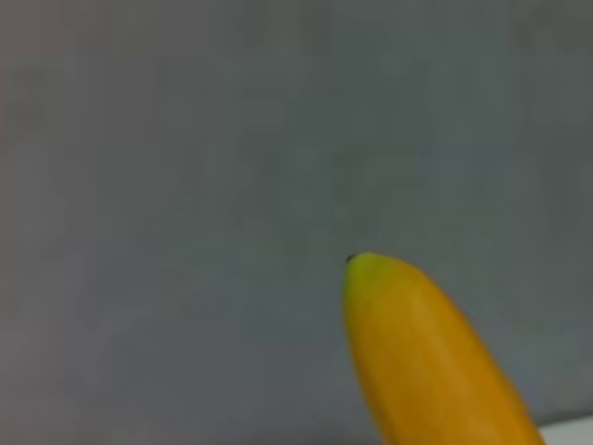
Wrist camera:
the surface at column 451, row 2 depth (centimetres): 60
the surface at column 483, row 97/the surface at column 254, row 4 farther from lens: surface at column 483, row 97
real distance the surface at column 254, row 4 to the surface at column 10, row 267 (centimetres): 23
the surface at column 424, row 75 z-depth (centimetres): 61
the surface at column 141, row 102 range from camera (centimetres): 54
